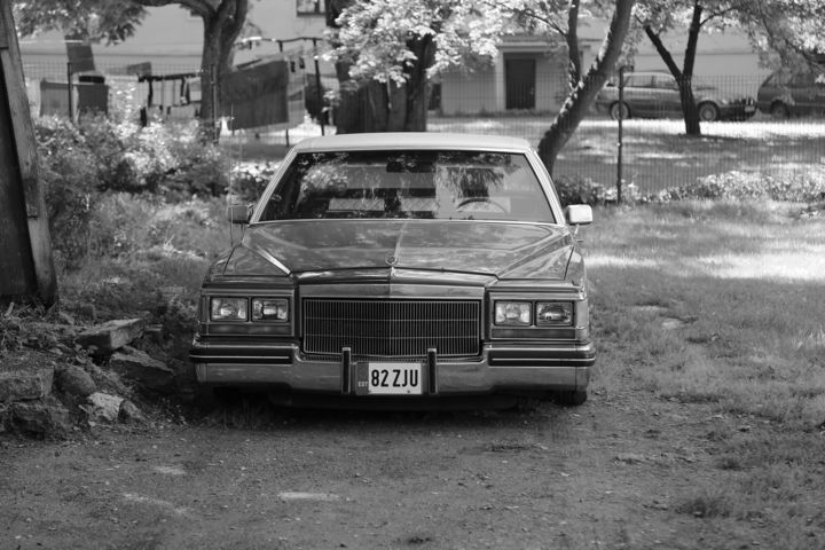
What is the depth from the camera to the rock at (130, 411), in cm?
1005.0
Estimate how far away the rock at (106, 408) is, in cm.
997.1
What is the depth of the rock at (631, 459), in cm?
929.6
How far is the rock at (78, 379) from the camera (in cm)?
1002.0
